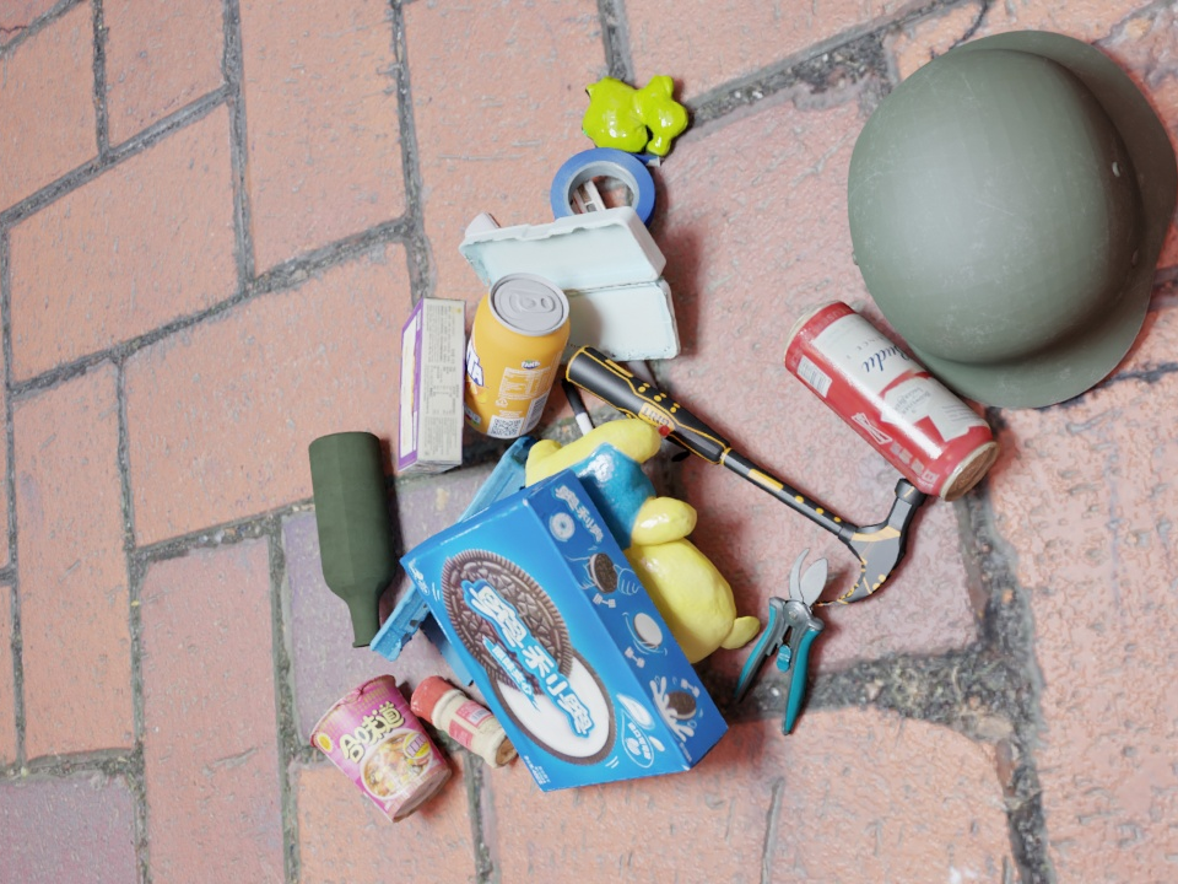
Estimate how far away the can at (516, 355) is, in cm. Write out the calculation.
Edge pixels: (540, 276), (487, 435)
Physical size: about 14.5 cm
Size in the image = sqrt((540 - 487)^2 + (435 - 276)^2) = 168 px
Focal length: about 1130 px
Depth = focal length * physical size / size in the image = 1130 * 14.5 / 168 = 97.5 cm
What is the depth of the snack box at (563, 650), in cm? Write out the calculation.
Edge pixels: (493, 505), (656, 776)
Physical size: about 25.0 cm
Size in the image = sqrt((656 - 493)^2 + (776 - 505)^2) = 316 px
Depth = focal length * physical size / size in the image = 1130 * 25.0 / 316 = 89.4 cm
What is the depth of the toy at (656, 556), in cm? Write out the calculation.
Edge pixels: (544, 439), (739, 648)
Physical size: about 22.8 cm
Size in the image = sqrt((739 - 544)^2 + (648 - 439)^2) = 286 px
Depth = focal length * physical size / size in the image = 1130 * 22.8 / 286 = 90.1 cm
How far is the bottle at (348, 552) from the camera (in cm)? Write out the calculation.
Edge pixels: (340, 432), (369, 645)
Physical size: about 21.1 cm
Size in the image = sqrt((369 - 340)^2 + (645 - 432)^2) = 215 px
Depth = focal length * physical size / size in the image = 1130 * 21.1 / 215 = 110.9 cm
